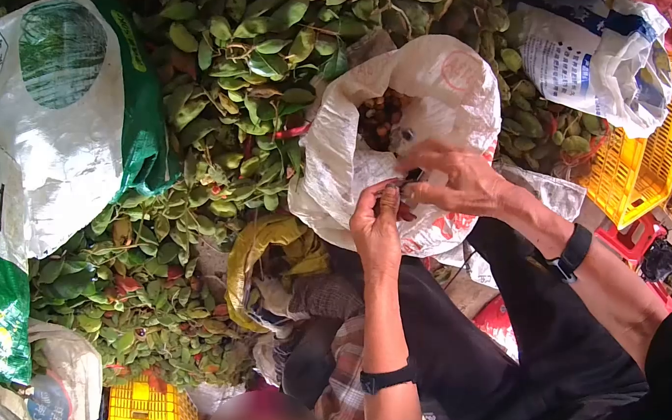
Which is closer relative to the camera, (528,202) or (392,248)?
(528,202)

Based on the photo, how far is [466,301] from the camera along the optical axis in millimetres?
1279

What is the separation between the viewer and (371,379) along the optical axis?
0.973 ft

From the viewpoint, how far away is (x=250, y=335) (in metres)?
1.16

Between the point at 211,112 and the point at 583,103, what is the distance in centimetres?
77.5

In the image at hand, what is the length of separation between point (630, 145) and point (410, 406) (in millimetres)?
892

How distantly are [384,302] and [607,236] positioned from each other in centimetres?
162.6

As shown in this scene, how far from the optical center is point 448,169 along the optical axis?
311 mm

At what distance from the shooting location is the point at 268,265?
907mm

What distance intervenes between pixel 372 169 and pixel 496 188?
0.814 feet

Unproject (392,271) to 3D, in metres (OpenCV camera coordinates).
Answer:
(0.065, 0.072, 0.343)

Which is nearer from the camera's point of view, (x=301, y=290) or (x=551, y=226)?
(x=551, y=226)

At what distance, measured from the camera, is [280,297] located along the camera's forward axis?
31.34 inches

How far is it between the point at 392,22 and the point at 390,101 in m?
0.17

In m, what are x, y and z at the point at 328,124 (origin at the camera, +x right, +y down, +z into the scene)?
(-0.014, -0.127, 0.435)

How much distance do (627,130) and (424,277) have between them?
486mm

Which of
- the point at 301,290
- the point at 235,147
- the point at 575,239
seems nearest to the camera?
the point at 575,239

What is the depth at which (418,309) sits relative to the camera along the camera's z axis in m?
0.44

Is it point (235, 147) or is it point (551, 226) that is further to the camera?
point (235, 147)

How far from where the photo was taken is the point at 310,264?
2.712 ft

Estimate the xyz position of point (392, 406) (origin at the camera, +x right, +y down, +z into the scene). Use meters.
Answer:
(0.058, 0.220, 0.284)

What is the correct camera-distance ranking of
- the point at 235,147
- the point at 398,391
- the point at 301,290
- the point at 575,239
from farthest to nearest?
1. the point at 301,290
2. the point at 235,147
3. the point at 398,391
4. the point at 575,239

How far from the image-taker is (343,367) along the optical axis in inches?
21.58
